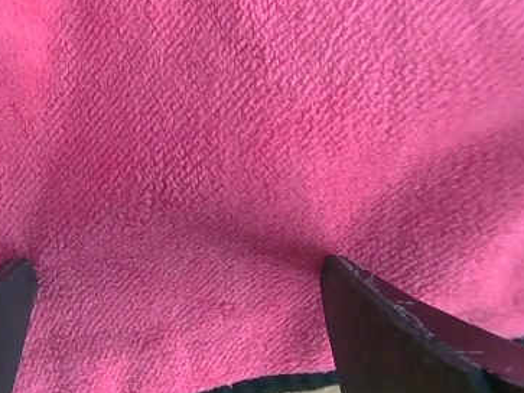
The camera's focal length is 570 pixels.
Query: Is the pink towel located at (172,100) less than 2cm away from the gripper tips or not? (Y/N)
Result: N
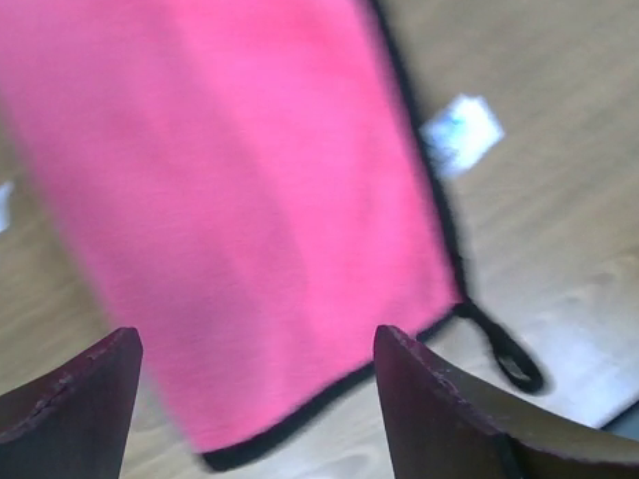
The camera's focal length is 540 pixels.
Query: Is the white care label located at (463,132) less than 9.4cm away from the gripper tips or not? (Y/N)
Result: N
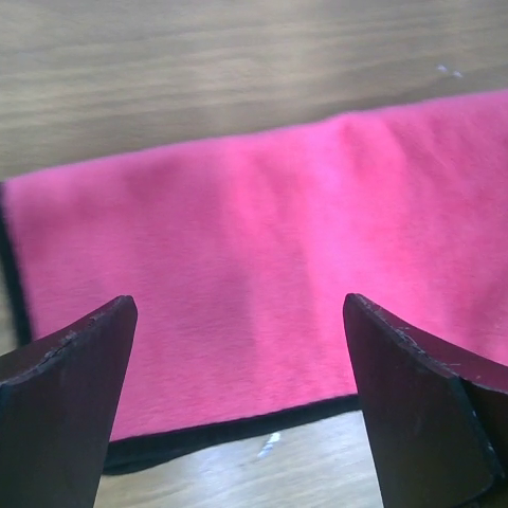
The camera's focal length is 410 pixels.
Query: Is the pink towel located at (433,209) less than 20cm away from the gripper tips or not? (Y/N)
Result: Y
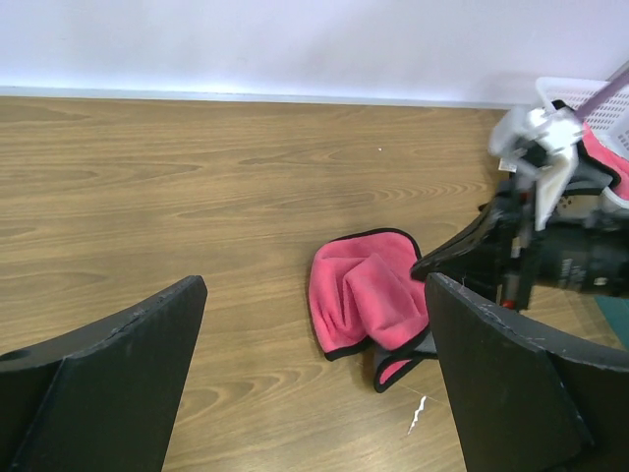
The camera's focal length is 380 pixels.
Query: Is the pink towel located at (366,299) less than 60cm away from the gripper tips or not? (Y/N)
Result: Y
